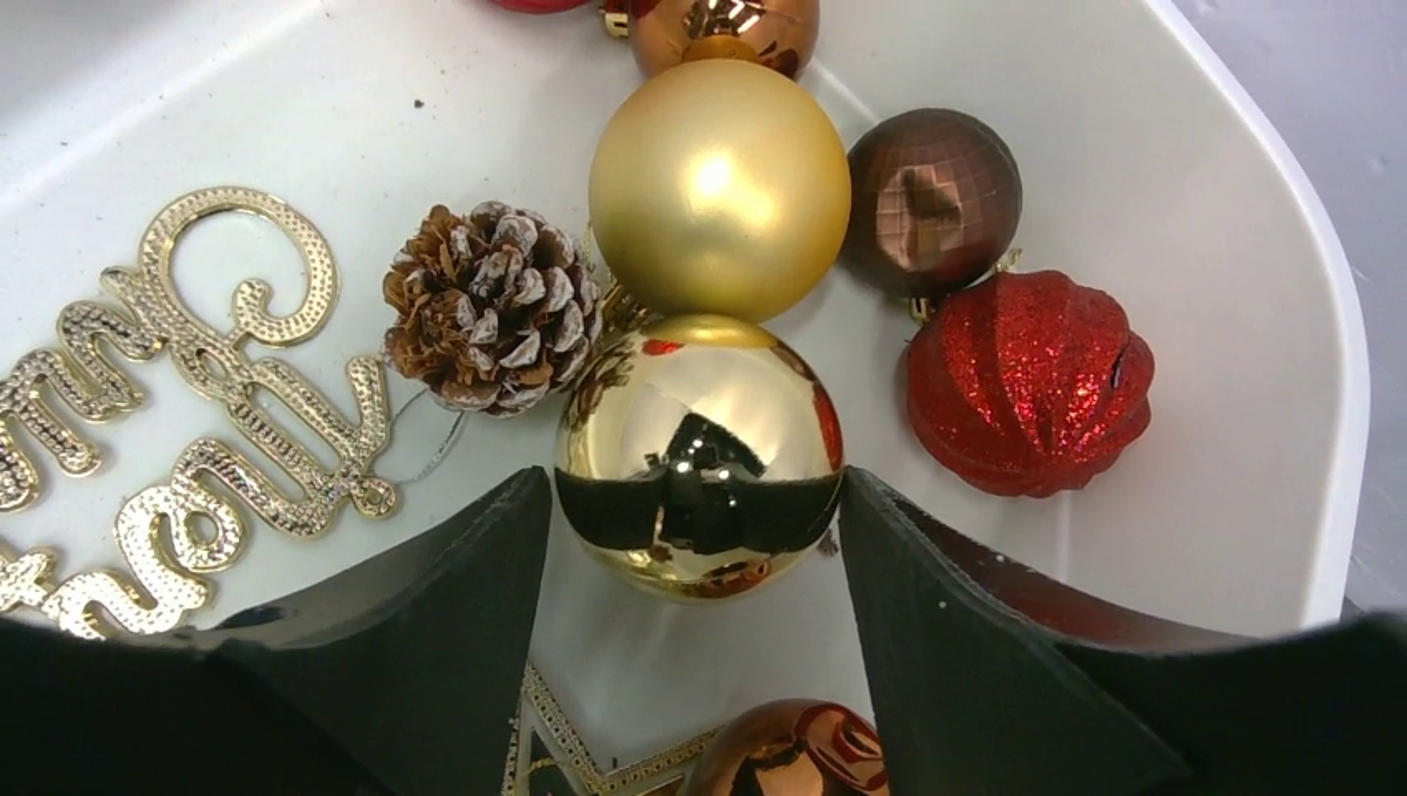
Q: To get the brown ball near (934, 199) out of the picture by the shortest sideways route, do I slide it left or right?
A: right
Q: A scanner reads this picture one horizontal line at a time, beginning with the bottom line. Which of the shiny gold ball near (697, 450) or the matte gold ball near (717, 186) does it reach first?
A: the shiny gold ball
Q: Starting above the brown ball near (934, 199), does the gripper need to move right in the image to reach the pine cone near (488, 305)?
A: no
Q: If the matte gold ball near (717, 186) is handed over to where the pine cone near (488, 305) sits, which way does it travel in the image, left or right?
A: left
